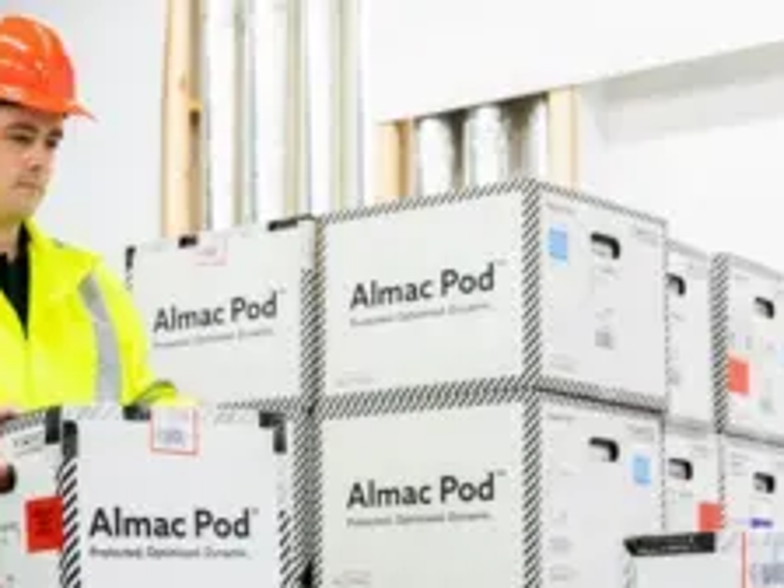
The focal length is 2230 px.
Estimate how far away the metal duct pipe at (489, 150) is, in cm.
602.3
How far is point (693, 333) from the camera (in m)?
4.594
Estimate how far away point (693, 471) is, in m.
4.551
